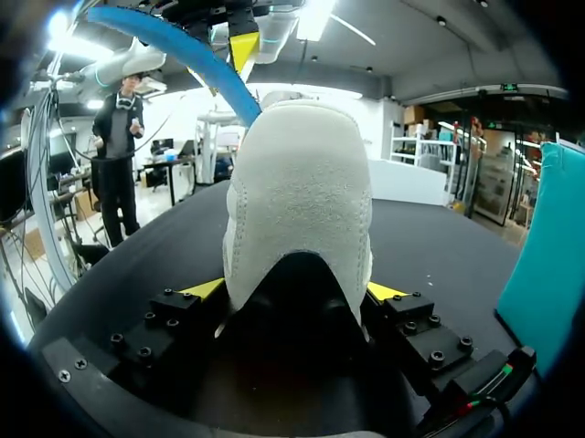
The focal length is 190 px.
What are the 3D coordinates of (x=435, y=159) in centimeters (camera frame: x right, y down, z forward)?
(248.8, -98.7, 263.7)

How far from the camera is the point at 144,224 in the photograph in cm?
191.7

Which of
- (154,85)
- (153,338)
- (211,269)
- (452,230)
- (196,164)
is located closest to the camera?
(153,338)

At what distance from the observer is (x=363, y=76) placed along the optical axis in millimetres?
3885

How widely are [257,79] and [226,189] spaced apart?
15.734ft

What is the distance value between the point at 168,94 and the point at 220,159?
113.60 inches

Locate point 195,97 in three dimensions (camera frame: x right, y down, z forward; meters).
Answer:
(-2.558, -3.062, 3.851)

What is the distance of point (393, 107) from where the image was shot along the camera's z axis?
415.8 centimetres

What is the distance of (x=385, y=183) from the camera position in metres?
0.448

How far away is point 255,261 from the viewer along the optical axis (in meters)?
0.081

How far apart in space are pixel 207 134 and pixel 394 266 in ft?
7.188

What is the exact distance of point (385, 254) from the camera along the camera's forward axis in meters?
0.203

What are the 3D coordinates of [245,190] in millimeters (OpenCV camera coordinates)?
(-21, -11, 80)

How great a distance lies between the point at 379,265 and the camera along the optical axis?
180 millimetres

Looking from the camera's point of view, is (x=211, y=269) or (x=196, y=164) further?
(x=196, y=164)

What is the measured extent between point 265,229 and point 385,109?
5559mm

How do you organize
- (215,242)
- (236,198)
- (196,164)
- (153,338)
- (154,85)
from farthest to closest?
1. (154,85)
2. (196,164)
3. (215,242)
4. (236,198)
5. (153,338)

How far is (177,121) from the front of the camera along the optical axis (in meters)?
4.012

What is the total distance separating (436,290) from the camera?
0.442 ft

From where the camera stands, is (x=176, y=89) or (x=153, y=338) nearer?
(x=153, y=338)

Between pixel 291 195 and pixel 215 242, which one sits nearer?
pixel 291 195

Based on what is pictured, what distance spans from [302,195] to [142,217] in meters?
2.936

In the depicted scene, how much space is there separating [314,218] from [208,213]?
0.840ft
